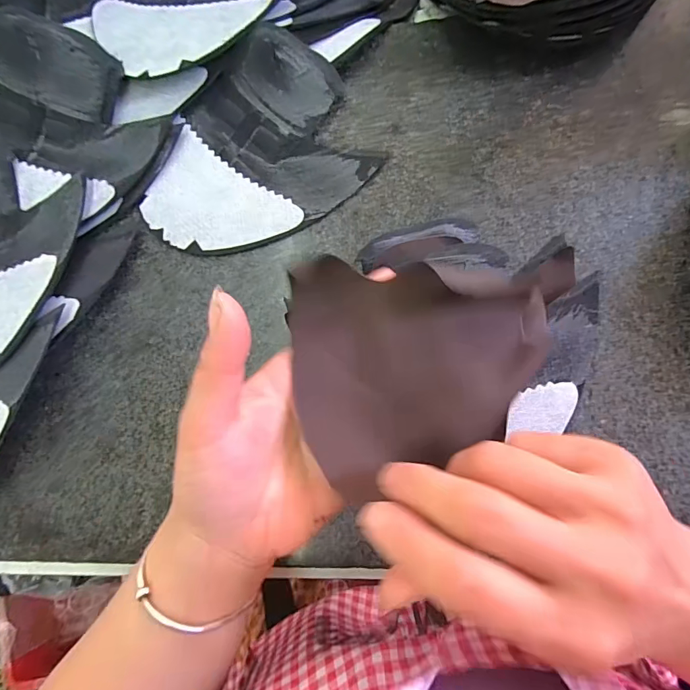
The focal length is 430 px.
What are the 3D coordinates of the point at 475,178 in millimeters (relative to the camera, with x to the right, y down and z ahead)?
(94, -120, 308)

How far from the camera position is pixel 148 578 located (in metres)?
0.209

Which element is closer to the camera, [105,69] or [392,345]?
[392,345]

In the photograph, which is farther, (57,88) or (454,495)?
(57,88)

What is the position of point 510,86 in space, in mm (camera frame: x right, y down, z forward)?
(120, -188, 310)

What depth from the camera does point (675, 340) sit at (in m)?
0.285

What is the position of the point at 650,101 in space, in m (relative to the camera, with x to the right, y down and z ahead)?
(0.214, -0.170, 0.300)

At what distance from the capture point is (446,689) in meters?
0.198

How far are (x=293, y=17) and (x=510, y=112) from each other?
0.179 metres

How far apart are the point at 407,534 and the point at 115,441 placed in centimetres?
24.5

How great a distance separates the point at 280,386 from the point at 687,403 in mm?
266

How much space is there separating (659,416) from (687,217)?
0.445ft

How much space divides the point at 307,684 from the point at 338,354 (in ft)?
0.520

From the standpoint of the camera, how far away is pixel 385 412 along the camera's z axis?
0.225m

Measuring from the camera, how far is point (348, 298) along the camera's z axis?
9.00 inches

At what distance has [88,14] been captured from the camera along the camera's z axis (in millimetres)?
344

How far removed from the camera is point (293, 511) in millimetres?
213

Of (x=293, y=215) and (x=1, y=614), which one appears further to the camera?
(x=1, y=614)

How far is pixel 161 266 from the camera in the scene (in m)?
0.322

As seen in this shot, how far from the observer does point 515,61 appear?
0.311 metres

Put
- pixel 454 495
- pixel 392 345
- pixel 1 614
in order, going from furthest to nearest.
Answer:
pixel 1 614
pixel 392 345
pixel 454 495

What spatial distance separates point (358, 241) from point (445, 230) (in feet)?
0.201

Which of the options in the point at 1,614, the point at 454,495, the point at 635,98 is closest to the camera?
the point at 454,495
